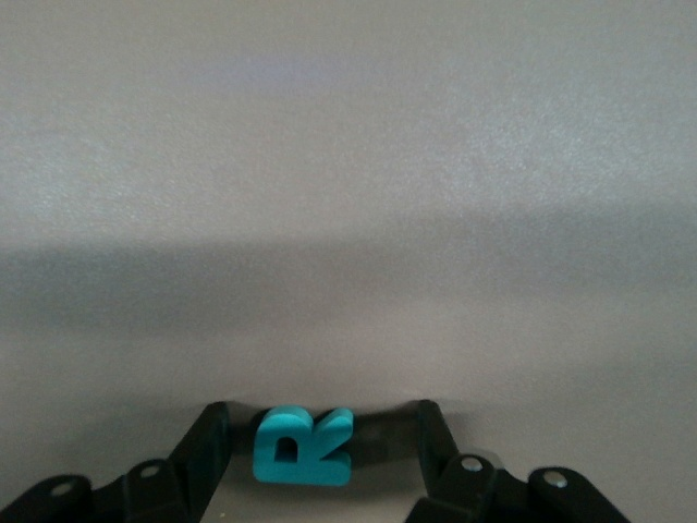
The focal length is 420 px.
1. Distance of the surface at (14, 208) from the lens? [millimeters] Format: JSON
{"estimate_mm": 143}
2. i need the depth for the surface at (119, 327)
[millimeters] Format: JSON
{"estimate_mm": 147}
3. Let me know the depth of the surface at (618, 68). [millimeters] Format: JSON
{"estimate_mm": 140}
